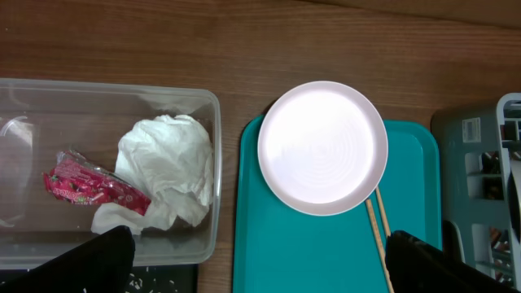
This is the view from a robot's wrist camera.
> One statement says the red wrapper is right of the image centre; another says it is left. Which should be accepted, the first or the second?
the second
> The red wrapper would linger in the frame longest under a pan in which direction, left or right?
left
> Taking x to grow rightward, would the offset dx = x_object - x_centre for the white napkin at column 165, row 158 be negative or positive?
negative
